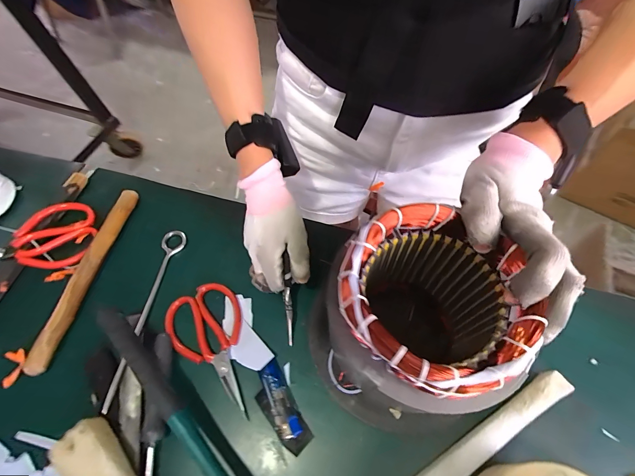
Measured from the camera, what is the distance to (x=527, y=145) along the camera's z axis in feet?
0.803

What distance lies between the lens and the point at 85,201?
45.3cm

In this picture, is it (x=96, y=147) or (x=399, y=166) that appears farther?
(x=96, y=147)

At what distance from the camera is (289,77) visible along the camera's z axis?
0.389 metres

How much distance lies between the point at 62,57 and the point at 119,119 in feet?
0.943

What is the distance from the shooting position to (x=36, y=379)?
0.340m

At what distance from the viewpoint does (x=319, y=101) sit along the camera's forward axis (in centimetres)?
36.5

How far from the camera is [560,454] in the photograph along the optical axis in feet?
0.987

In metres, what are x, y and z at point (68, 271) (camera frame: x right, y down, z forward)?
(-0.319, 0.043, 0.397)

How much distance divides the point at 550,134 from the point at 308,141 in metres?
0.274

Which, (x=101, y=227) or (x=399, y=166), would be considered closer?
(x=399, y=166)

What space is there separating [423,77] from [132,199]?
411 mm

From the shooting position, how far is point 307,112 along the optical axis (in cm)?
39.4

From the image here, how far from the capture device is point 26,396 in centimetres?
33.0

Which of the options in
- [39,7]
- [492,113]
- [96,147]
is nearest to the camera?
[492,113]

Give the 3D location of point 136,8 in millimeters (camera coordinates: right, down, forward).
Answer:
(-1247, -1591, 2136)

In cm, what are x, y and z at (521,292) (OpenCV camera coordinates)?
(13.0, 3.4, 19.7)

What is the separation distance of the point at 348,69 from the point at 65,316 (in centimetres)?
41.9

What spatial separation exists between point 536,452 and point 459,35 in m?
0.391

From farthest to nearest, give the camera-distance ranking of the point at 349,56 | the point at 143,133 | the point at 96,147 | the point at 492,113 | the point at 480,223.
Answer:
1. the point at 143,133
2. the point at 96,147
3. the point at 492,113
4. the point at 349,56
5. the point at 480,223

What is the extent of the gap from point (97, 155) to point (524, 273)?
1474 millimetres

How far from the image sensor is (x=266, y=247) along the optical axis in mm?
340

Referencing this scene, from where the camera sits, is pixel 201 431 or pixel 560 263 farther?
pixel 201 431
